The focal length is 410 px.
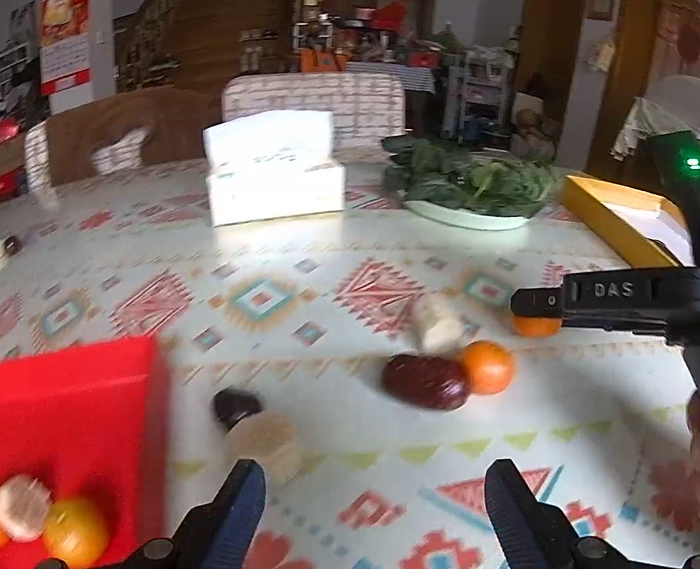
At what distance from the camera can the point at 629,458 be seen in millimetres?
191

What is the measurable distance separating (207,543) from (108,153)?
95.2cm

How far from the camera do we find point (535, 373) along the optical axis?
25.2 centimetres

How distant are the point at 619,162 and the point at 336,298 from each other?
193.7cm

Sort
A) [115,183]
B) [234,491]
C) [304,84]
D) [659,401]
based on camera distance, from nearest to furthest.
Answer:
[234,491]
[659,401]
[115,183]
[304,84]

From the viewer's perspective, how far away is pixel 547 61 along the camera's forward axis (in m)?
2.98

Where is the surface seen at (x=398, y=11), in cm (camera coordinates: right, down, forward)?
(32.2, -212.2, 262.0)

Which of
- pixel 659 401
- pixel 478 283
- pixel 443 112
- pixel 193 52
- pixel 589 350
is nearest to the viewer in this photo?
pixel 659 401

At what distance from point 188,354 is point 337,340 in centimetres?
10.2

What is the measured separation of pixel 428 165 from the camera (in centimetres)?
46.2

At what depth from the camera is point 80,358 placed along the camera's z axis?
0.702 ft

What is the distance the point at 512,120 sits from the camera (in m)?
3.47

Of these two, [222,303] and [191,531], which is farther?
[222,303]

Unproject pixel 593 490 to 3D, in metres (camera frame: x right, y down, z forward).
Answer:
(0.135, 0.109, 0.175)

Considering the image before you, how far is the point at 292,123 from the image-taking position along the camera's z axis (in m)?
0.42

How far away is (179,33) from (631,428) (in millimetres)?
4298

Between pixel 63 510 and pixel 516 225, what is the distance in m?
0.47

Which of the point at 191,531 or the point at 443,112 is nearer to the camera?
the point at 191,531

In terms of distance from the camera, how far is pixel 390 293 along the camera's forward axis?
323 mm

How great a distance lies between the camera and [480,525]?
16.3 centimetres

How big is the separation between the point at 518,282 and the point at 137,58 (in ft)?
12.43

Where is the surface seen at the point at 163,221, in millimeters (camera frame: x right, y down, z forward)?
(-217, -81, 443)
